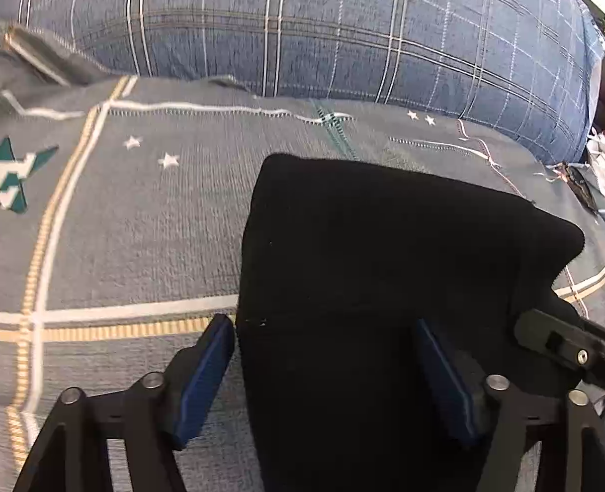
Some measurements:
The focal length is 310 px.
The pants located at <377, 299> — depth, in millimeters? 118 mm
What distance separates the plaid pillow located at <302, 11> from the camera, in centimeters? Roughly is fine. 27 cm
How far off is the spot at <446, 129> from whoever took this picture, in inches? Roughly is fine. 15 in
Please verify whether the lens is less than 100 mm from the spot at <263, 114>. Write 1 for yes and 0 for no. 0
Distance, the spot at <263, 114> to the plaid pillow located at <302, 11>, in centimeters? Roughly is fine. 14 cm
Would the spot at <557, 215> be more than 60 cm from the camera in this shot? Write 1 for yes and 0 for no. 0
